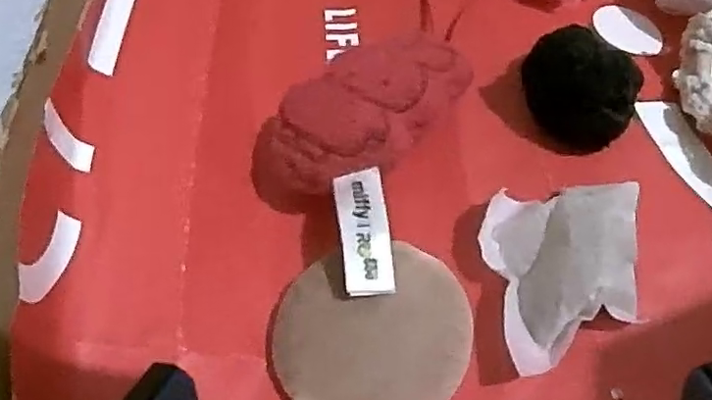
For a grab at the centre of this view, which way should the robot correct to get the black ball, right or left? right
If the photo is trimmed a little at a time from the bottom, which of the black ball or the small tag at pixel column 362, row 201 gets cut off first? the small tag
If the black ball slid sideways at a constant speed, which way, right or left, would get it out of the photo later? left
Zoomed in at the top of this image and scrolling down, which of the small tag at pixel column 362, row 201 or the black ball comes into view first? the black ball
